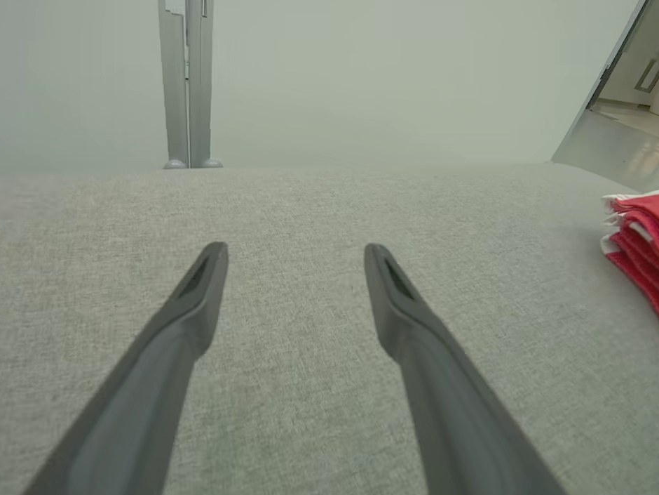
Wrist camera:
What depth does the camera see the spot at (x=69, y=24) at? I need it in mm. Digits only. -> 403
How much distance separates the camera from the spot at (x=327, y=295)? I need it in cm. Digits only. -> 19.6
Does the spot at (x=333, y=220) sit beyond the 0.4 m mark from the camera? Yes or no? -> No.
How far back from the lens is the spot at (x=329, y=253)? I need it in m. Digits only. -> 0.228
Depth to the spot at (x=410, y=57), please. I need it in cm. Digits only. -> 66.1
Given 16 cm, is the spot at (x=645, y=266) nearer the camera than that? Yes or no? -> No.
